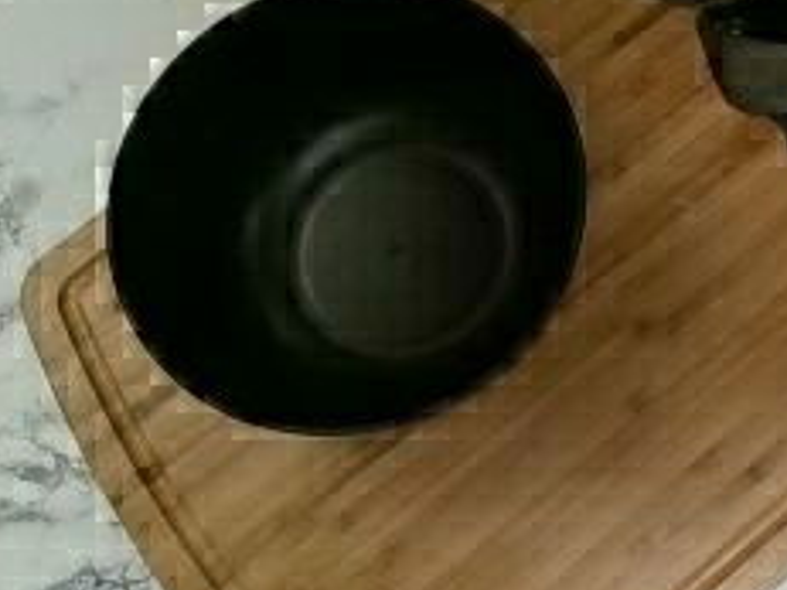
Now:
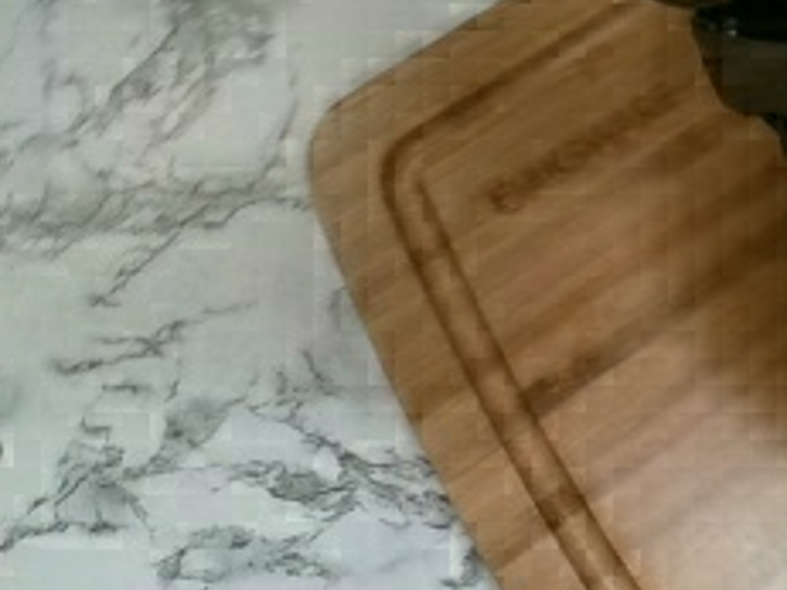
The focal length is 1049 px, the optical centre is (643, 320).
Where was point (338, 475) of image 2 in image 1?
[55, 466]
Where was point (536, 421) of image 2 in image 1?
[138, 426]
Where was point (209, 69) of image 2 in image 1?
out of view
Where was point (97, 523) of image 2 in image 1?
out of view
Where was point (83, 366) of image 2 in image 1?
out of view
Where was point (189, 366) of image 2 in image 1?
out of view
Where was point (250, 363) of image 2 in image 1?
[8, 409]
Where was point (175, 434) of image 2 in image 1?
out of view
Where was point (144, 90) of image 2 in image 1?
out of view
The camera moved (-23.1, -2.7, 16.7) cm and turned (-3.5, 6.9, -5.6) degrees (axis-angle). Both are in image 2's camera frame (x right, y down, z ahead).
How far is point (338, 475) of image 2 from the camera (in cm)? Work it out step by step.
Same point in image 1: (55, 466)
Lens distortion: small
Corrected for the turn = (55, 466) rotated by (3.5, -6.9, 5.6) degrees = (-130, 342)
Shift in x = -130 - 338 = -468 px
Pixels from centre = -130 - 643 = -773 px
Depth = (focal length * move right - pixels from centre * move ahead) / shift = (1049 * (-23.1) - (-773) * 16.7) / (-468) = (-24231.9 - (-12909.1)) / (-468) = -11322.8 / (-468) = 24.2 cm
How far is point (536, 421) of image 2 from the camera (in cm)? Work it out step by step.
Same point in image 1: (138, 426)
Lens distortion: small
Corrected for the turn = (138, 426) rotated by (3.5, -6.9, 5.6) degrees = (-32, 307)
Shift in x = -32 - 536 = -568 px
Pixels from centre = -32 - 643 = -675 px
Depth = (focal length * move right - pixels from centre * move ahead) / shift = (1049 * (-23.1) - (-675) * 16.7) / (-568) = (-24231.9 - (-11272.5)) / (-568) = -12959.4 / (-568) = 22.8 cm
